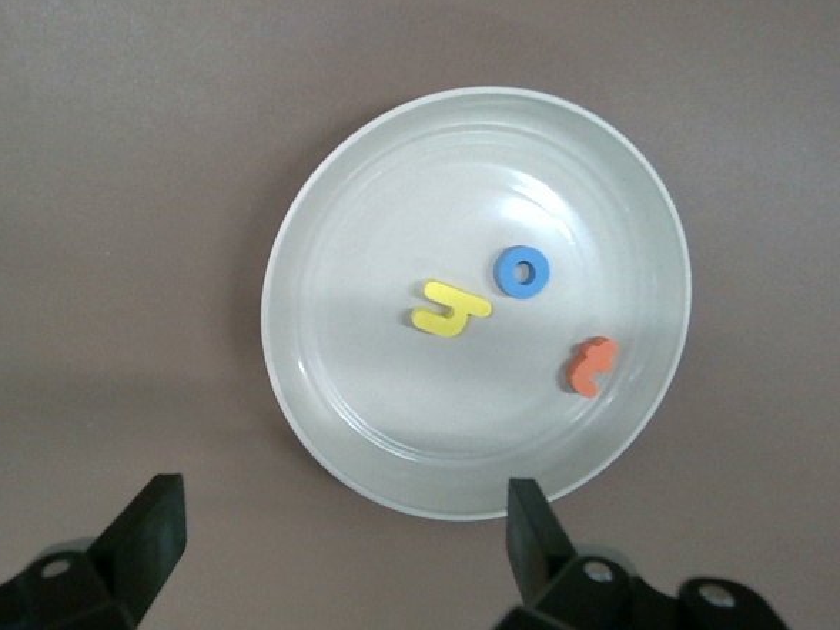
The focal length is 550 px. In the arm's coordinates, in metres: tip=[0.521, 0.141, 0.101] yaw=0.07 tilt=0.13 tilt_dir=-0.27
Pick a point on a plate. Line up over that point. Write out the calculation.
Plate: pixel (420, 416)
Spot straight below the gripper: (336, 382)
Offset right in the image ~ 0.042 m
Offset up in the image ~ -0.021 m
Image right, in the arm's axes = (cos(yaw), sin(yaw)) = (cos(0.07), sin(0.07)) = (0.998, 0.070)
Image up, in the arm's axes = (-sin(yaw), cos(yaw)) = (-0.070, 0.998)
Move = offset right * image right + offset up * image up = 0.042 * (0.998, 0.070) + (-0.021) * (-0.070, 0.998) = (0.043, -0.018) m
New position = tip + move = (0.521, 0.141) + (0.043, -0.018) = (0.564, 0.123) m
Distance to move = sqrt(0.043**2 + (-0.018)**2) = 0.047 m
Lined up before the move (within 0.02 m)? 0.047 >= 0.02, so no
